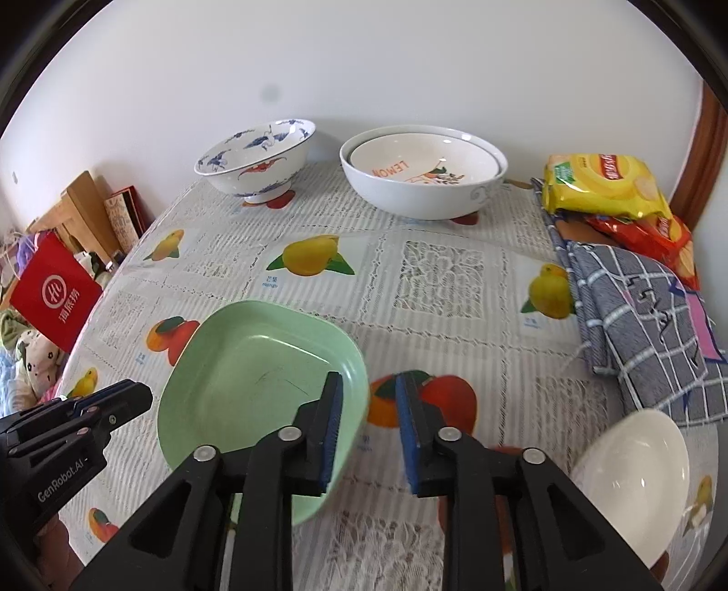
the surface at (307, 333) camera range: 203 millimeters.
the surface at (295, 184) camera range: 382 millimeters.
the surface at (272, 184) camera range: 317 millimeters.
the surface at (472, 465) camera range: 62 millimeters.
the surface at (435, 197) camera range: 240 millimeters.
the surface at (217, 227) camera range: 333 millimeters.
